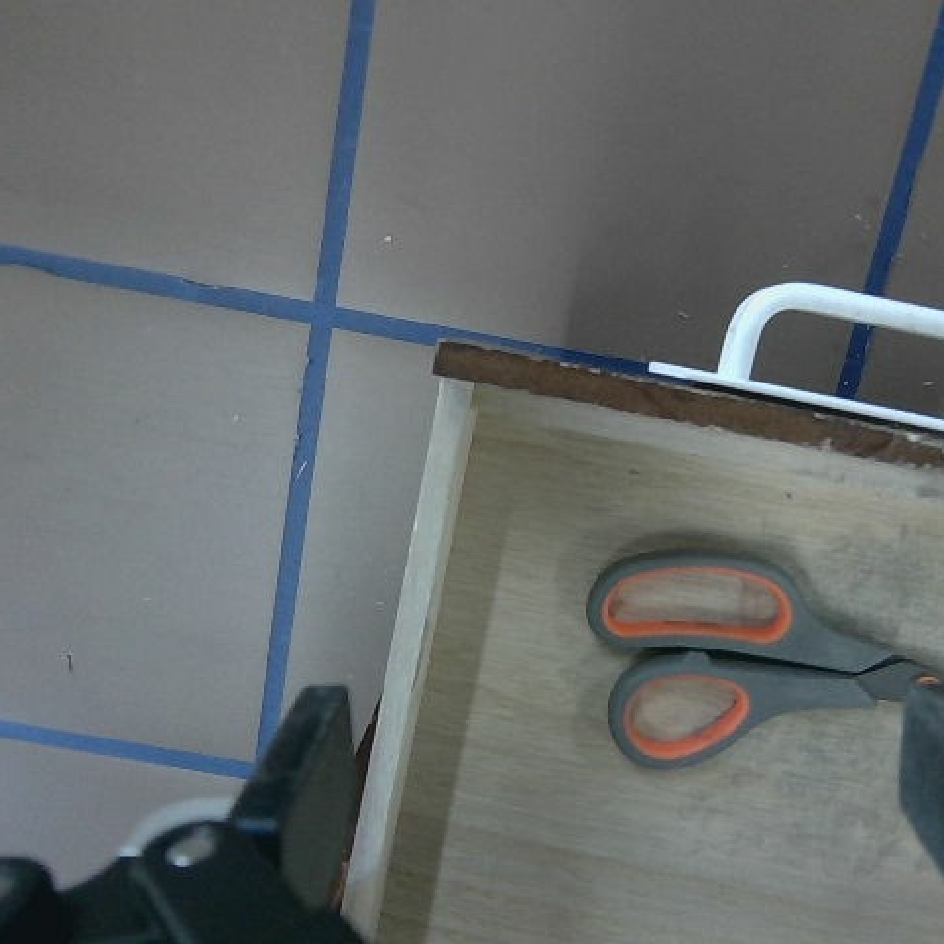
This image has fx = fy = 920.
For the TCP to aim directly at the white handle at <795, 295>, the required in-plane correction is 54mm right and 65mm up.
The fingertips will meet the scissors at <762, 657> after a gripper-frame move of 56mm right, 60mm down and 154mm forward.
